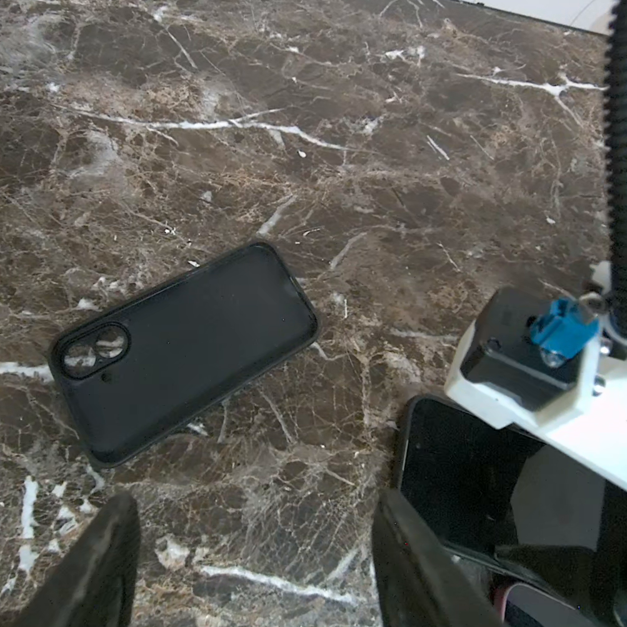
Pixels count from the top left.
forward fingertip travel left to the black phone case at pixel column 227, row 319 ... 16 cm.
